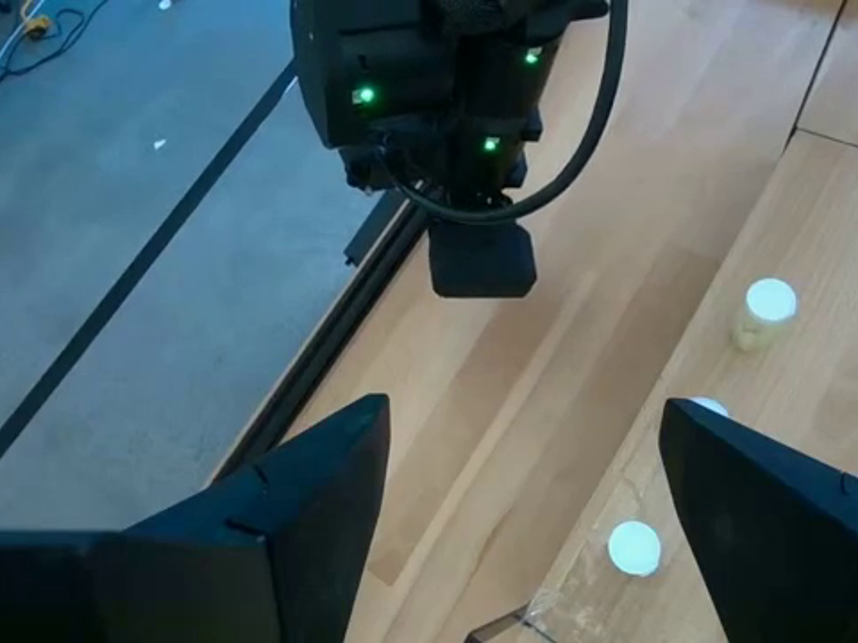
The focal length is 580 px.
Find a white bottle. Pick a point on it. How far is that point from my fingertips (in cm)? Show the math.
Where the fingertips would meet: pixel (529, 427), depth ≈ 11.0 cm
White bottle: pixel (765, 315), depth ≈ 32.8 cm
Ahead = object depth - fingertip depth = 32.8 - 11.0 = 21.8 cm
Right of the fingertips ≈ 15.5 cm
Down from the fingertips ≈ -2.6 cm
Straight-line distance = sqrt(ahead^2 + right^2 + down^2) = sqrt(21.8^2 + 15.5^2 + (-2.6)^2) = 26.9 cm
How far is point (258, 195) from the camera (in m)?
1.703
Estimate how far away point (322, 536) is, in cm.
7.3
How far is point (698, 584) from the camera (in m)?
0.340
